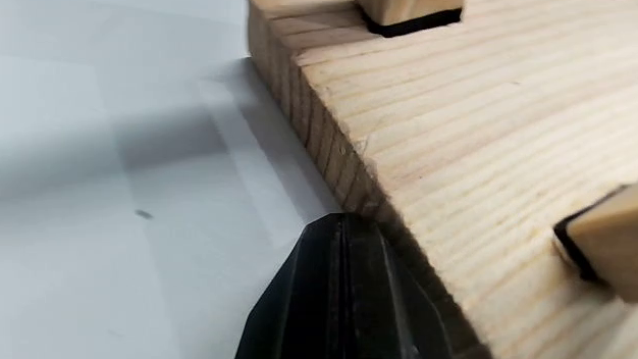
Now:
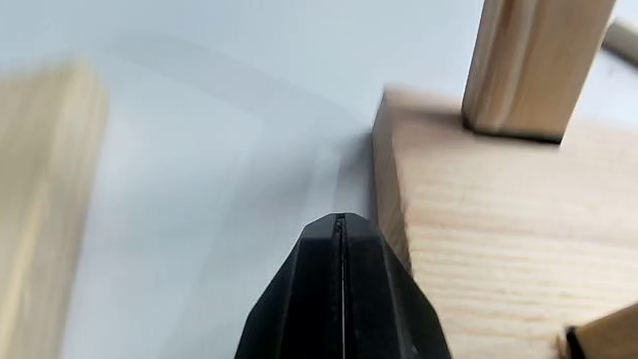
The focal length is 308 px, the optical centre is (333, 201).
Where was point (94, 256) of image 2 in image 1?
out of view
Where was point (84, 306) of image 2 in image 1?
out of view
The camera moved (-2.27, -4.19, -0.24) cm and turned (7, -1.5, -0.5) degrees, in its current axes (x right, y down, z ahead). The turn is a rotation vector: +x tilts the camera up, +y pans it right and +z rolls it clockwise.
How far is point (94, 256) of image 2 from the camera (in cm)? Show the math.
Same point in image 1: out of view, so can't triangulate
Depth by eye ≈ 9.8 cm
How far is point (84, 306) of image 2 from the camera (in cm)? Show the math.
Same point in image 1: out of view, so can't triangulate
Depth by eye ≈ 9.0 cm
